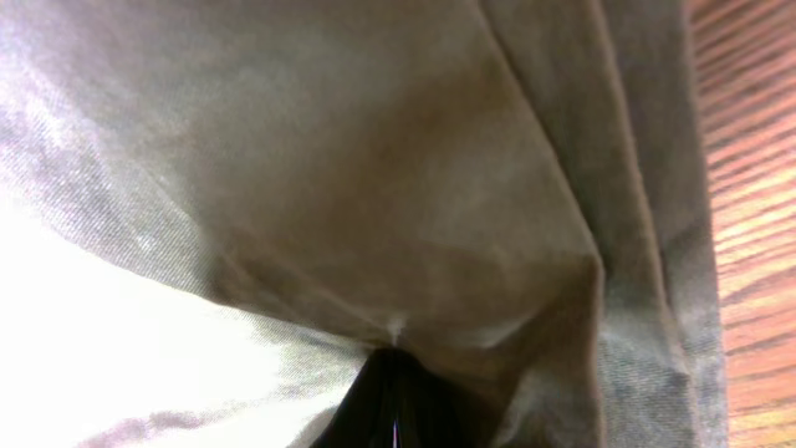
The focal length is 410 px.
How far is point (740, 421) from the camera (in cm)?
9.2
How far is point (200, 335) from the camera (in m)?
0.094
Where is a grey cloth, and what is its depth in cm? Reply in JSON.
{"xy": [363, 166], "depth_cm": 6.8}
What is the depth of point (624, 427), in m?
0.090
